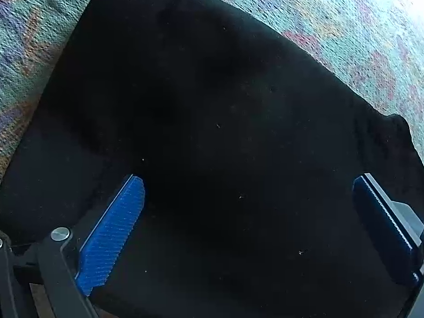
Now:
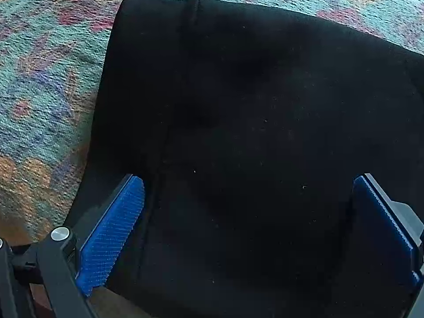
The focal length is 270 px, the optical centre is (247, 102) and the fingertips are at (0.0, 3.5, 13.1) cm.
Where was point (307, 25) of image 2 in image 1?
[280, 43]
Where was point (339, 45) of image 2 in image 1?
[302, 70]
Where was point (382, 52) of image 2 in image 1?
[336, 86]
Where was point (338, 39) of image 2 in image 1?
[302, 64]
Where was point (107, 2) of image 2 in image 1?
out of view
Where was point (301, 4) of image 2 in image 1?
[272, 18]
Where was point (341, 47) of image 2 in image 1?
[304, 72]
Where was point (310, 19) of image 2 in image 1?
[280, 37]
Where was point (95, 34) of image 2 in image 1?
out of view
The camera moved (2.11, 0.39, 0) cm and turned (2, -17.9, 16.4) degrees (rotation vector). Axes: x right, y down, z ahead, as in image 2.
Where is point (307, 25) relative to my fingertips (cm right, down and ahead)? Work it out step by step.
Same point in image 1: (280, 43)
Lens distortion: small
Without the rotation = (280, 43) rotated by (-2, 17.9, -16.4) degrees = (351, 28)
Parallax in x = 351 - 307 = 44 px
Pixels from centre = 351 - 247 = 104 px
Depth = (focal length * move right - pixels from centre * move ahead) / parallax = (270 * 2.11 - 104 * 0) / 44 = (569.7 - 0) / 44 = 569.7 / 44 = 12.9 cm
Right of the camera: about 3.0 cm
Down from the camera: about -3.9 cm
From the fingertips = (right, down, depth) - fingertips = (3.0, -3.9, 12.9) - (0.0, 3.5, 13.1) = (3.0, -7.4, -0.2) cm
If I closed now, would that point be between the fingertips? no
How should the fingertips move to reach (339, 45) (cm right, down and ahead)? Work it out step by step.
Same point in image 1: (302, 70)
Lens distortion: too large to triangulate
Depth: about 13.8 cm
Right of the camera: about 5.0 cm
Down from the camera: about -3.1 cm
From the fingertips = (right, down, depth) - fingertips = (5.0, -3.1, 13.8) - (0.0, 3.5, 13.1) = (5.0, -6.6, 0.7) cm
If I closed now, would that point be between the fingertips? no
